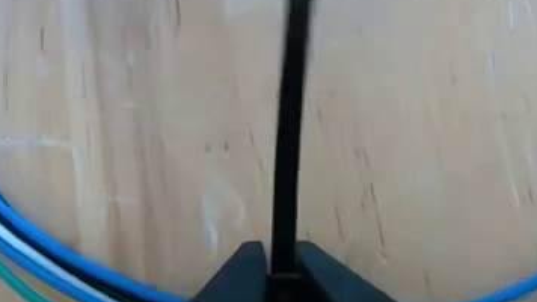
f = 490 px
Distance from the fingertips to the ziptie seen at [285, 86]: 4 centimeters.
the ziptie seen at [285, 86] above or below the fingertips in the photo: Above.
